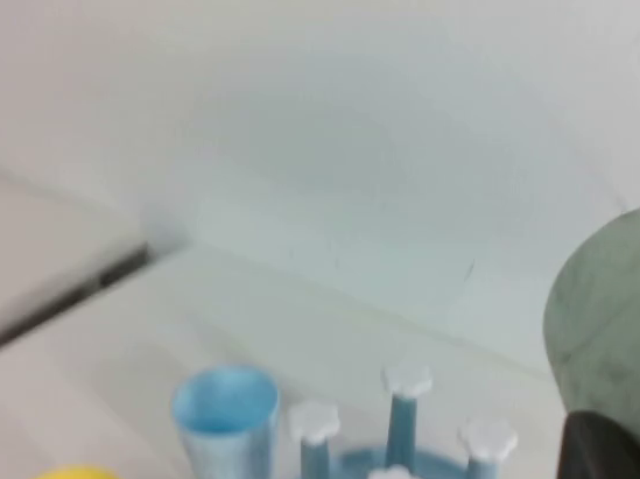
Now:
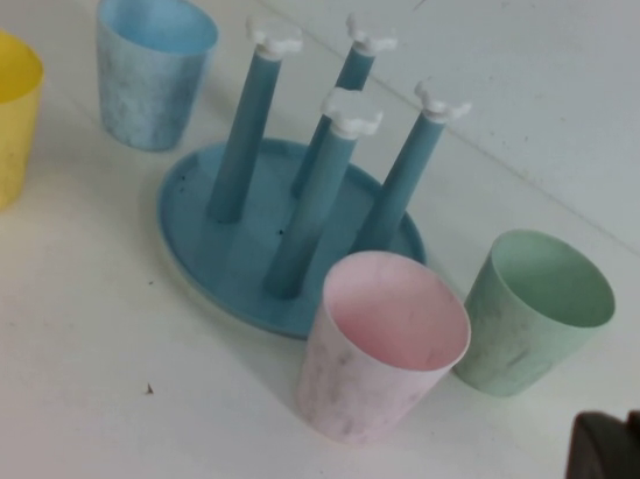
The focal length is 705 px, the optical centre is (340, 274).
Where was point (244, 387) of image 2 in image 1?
out of view
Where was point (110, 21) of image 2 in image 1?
[186, 407]
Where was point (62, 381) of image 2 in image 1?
out of view
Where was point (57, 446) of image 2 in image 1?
out of view
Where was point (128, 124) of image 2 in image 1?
out of view
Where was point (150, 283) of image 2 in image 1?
out of view
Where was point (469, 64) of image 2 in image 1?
[534, 312]
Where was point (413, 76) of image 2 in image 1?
[485, 329]
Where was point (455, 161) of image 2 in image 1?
[548, 411]
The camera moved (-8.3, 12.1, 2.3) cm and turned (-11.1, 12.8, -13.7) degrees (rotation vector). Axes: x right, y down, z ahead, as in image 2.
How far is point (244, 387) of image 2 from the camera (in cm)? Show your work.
Same point in image 1: out of view, so can't triangulate
Depth: about 39.0 cm
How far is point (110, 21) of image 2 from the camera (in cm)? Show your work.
Same point in image 1: (186, 407)
Lens distortion: small
With the camera's turn undone = (186, 407) rotated by (11.1, -12.8, 13.7) degrees = (1, 212)
Parallax in y = 212 - 21 = 191 px
Pixels from centre = 212 - 274 = -62 px
Depth = (focal length * move down - pixels from centre * move ahead) / parallax = (705 * 12.1 - (-62) * 2.3) / 191 = (8530.5 - (-142.6)) / 191 = 8673.1 / 191 = 45.4 cm
